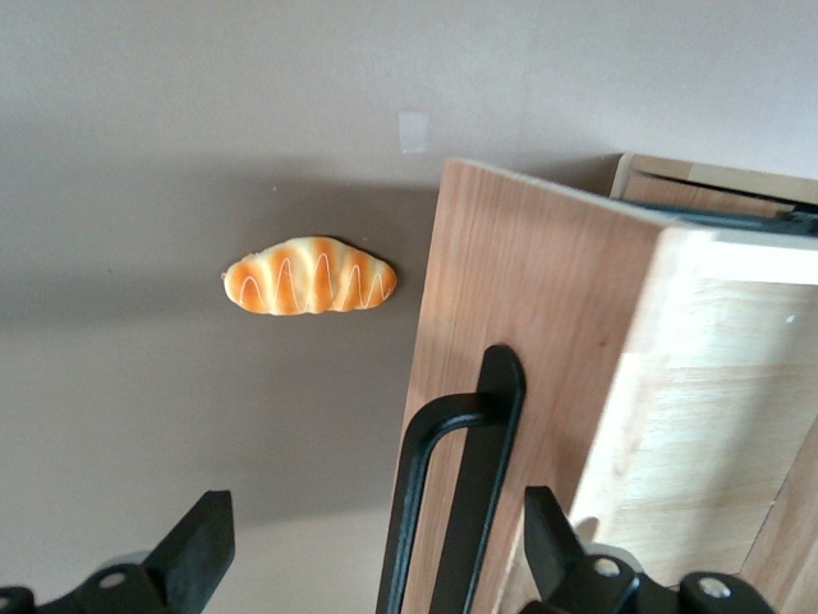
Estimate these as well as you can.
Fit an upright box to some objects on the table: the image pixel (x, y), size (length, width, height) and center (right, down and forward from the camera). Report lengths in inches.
1. toy bread: [312, 274], [5.2, 2.2, 1.5], [-3.0, -1.1, 15.7] in

